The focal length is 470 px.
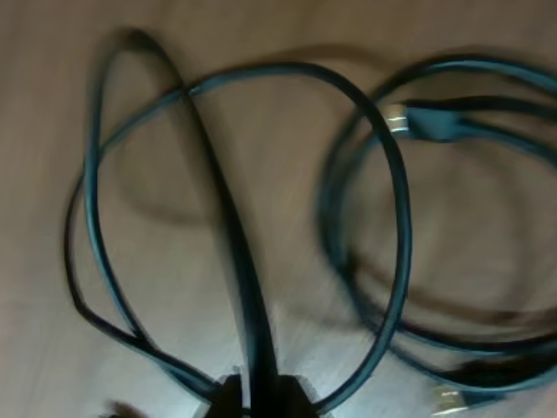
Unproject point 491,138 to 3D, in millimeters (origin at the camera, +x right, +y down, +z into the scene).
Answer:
(85, -28, 189)

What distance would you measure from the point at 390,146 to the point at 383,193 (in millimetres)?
21

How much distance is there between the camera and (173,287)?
274 millimetres

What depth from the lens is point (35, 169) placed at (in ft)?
1.059

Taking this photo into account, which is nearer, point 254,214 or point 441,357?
point 441,357

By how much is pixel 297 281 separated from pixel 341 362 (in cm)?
4.6

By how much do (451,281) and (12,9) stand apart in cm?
32.9

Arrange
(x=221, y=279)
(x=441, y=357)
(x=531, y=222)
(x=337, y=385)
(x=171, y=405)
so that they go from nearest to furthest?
(x=531, y=222) < (x=441, y=357) < (x=337, y=385) < (x=221, y=279) < (x=171, y=405)

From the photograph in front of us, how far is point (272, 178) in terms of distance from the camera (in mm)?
237

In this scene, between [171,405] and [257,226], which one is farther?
[171,405]

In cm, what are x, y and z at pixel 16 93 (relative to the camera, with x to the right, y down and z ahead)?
(-18.5, -8.1, 32.4)

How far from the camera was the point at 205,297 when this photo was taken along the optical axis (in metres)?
0.264

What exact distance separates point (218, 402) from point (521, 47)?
0.575ft

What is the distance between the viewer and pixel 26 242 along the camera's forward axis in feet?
1.105

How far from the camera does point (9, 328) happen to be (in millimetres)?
358

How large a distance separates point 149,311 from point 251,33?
174 mm

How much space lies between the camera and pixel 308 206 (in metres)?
0.229

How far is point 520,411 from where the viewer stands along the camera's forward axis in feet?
0.636

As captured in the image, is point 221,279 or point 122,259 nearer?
point 221,279

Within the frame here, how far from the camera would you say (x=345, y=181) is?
21.8 centimetres

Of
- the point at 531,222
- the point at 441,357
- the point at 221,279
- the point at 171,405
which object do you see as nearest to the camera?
the point at 531,222

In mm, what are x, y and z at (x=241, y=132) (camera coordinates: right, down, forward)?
(-19, -40, 243)

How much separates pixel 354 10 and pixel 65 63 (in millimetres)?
193
